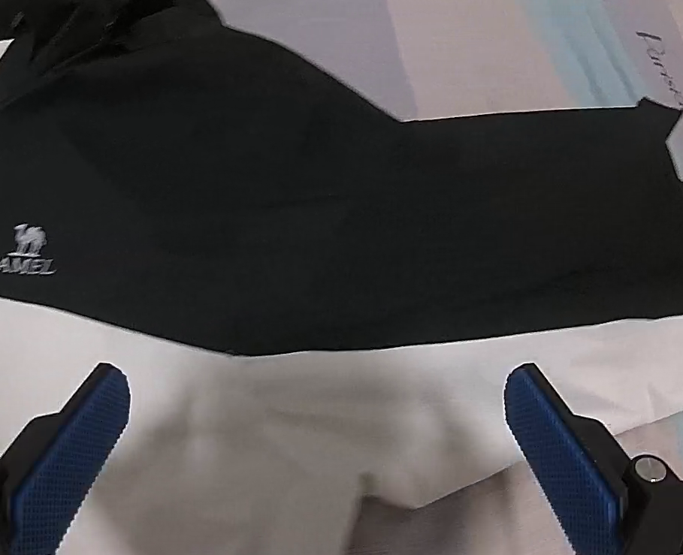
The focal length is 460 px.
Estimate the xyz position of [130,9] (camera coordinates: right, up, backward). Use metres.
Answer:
(-0.141, 0.178, -0.249)

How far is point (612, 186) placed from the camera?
0.197 meters

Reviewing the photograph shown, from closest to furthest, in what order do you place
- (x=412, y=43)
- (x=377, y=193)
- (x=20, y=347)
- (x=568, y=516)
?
(x=568, y=516)
(x=20, y=347)
(x=377, y=193)
(x=412, y=43)

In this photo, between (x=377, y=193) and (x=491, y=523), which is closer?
(x=491, y=523)

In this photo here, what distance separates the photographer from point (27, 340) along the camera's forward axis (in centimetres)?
18.2

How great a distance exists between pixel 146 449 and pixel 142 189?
0.130 m

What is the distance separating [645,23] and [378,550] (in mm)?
617

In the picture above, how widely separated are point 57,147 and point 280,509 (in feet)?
0.740

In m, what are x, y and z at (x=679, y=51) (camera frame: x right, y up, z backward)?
(0.434, 0.273, -0.418)

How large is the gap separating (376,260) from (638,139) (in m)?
0.144

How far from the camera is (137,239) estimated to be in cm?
21.3

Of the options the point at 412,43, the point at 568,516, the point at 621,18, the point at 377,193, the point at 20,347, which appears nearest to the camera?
the point at 568,516

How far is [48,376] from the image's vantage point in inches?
6.94

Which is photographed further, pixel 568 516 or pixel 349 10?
pixel 349 10

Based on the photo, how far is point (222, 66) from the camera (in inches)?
9.64

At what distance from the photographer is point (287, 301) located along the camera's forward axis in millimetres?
209

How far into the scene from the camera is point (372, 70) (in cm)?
31.2

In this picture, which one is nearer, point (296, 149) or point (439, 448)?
point (439, 448)

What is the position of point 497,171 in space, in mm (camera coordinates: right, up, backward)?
(77, 51, -215)

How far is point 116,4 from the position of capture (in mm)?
240

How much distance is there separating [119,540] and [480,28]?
43.6cm

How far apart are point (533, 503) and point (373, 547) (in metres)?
0.079

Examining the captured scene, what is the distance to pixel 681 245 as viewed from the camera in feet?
0.792
